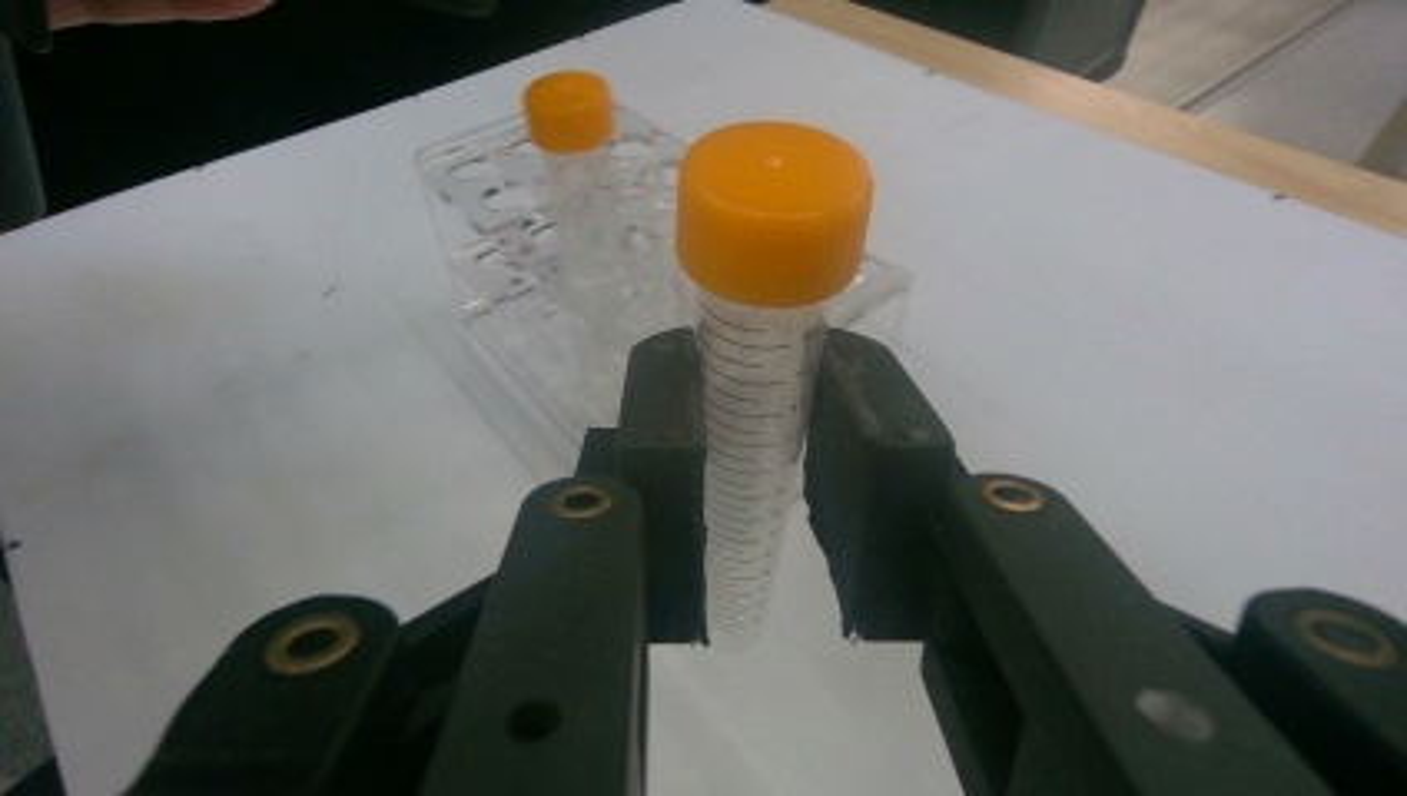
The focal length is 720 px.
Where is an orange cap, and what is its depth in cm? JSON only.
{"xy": [569, 107], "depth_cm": 16.4}
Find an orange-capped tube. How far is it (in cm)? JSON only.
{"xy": [774, 240], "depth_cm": 7.0}
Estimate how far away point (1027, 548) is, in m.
0.065
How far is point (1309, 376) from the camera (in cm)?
26.5
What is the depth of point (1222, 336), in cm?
28.0
